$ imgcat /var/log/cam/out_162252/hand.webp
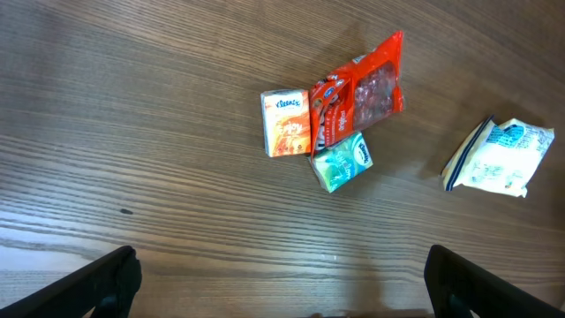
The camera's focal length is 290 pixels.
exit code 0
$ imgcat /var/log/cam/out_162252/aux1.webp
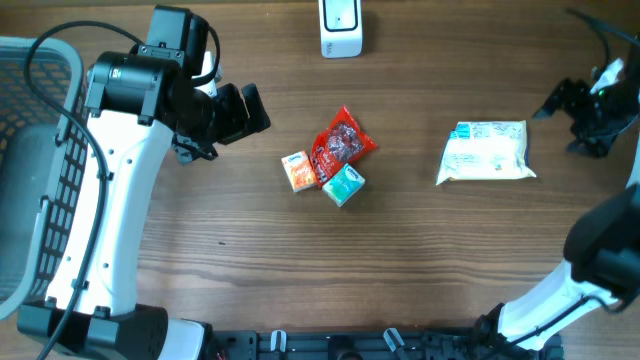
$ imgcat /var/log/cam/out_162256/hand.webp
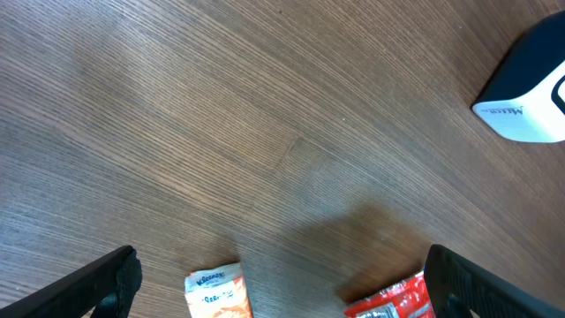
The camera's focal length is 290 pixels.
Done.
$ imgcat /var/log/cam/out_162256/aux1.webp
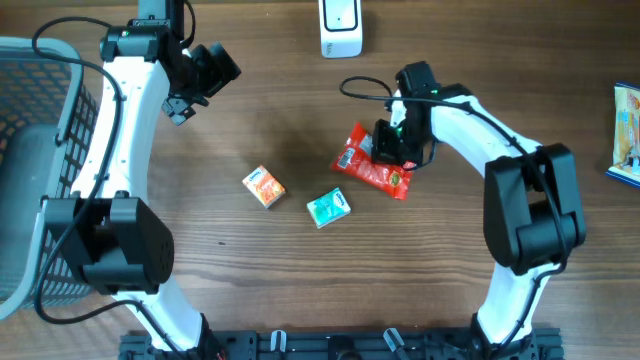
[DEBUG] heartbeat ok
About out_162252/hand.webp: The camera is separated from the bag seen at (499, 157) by 434 mm.
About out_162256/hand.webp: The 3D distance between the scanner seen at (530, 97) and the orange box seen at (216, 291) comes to 332 mm.
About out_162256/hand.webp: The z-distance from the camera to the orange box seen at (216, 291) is 249 mm.
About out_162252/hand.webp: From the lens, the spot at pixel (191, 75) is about 307 mm away.
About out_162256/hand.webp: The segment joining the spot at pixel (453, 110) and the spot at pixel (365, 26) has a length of 138 mm.
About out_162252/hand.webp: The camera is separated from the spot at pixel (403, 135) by 414 mm.
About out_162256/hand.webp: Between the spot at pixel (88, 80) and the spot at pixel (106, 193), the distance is 87 mm.
